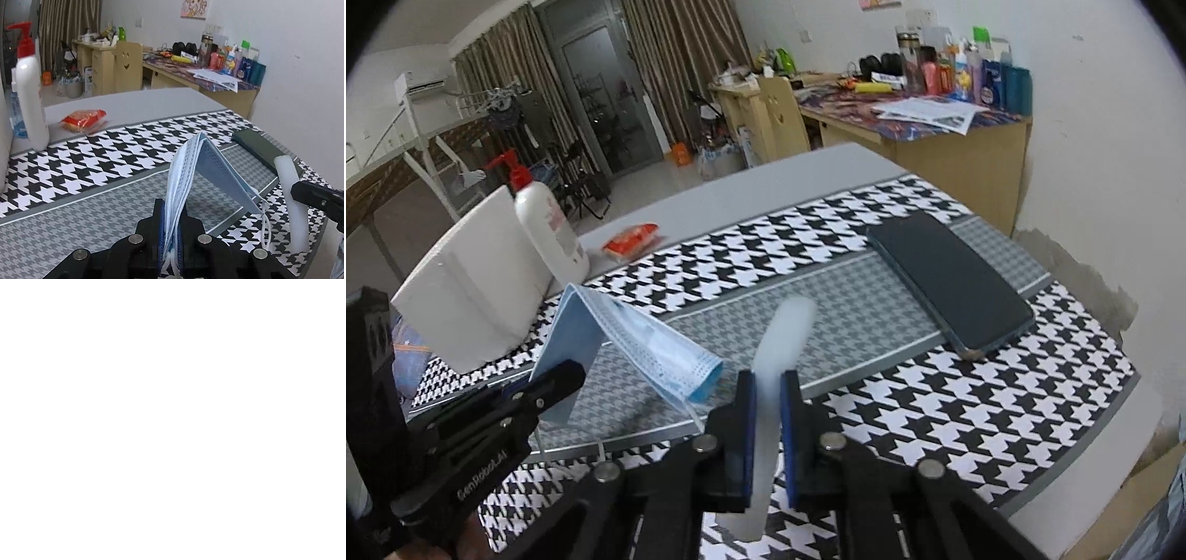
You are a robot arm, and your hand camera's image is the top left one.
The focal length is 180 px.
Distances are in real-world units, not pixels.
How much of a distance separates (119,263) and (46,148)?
25.7 cm

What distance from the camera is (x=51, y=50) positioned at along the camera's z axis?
247.7 centimetres

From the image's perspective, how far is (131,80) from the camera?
106.2 cm

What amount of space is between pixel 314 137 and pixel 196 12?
1.257 m

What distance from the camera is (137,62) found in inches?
37.20

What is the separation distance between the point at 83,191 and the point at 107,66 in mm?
1635

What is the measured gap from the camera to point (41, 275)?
9.6 centimetres

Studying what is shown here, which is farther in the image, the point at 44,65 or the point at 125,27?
the point at 44,65

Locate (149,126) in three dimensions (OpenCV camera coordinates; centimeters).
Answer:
(-4.3, -2.6, 34.3)

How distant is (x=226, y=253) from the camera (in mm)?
63

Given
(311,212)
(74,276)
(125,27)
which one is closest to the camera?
(74,276)

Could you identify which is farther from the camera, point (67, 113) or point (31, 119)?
point (67, 113)

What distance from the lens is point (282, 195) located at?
0.796 feet

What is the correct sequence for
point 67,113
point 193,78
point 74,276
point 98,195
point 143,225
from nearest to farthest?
point 74,276
point 143,225
point 98,195
point 67,113
point 193,78

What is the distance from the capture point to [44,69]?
2.579 metres

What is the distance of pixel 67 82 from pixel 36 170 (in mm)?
2277

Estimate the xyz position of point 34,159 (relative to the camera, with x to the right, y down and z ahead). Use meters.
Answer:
(-0.207, 0.026, 0.213)

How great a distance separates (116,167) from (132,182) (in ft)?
0.110

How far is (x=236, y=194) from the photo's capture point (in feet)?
0.469

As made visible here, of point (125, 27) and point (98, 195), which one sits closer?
point (98, 195)

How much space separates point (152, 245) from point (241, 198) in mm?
100

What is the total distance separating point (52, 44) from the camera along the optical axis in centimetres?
242.8

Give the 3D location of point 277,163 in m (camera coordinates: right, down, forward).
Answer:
(0.117, 0.025, 0.175)
